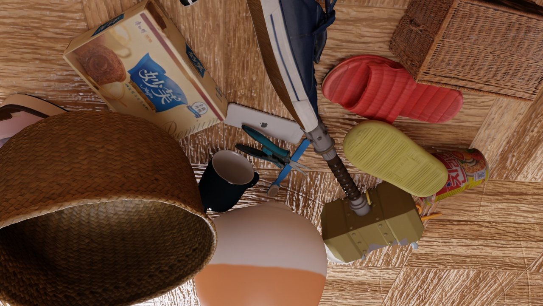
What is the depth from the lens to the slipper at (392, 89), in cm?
63.2
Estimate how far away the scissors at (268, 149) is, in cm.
70.3
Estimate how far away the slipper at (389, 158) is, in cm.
66.4
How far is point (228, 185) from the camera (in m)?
0.708
